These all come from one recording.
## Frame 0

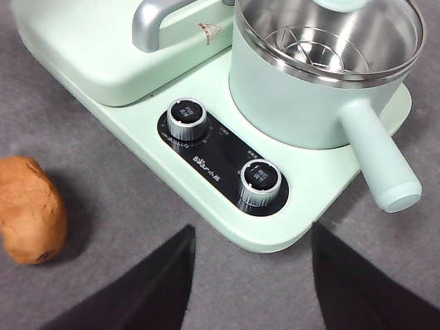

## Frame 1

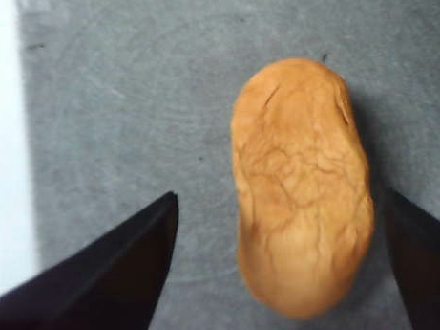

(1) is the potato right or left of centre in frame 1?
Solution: right
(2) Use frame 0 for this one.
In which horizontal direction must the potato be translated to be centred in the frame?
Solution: right
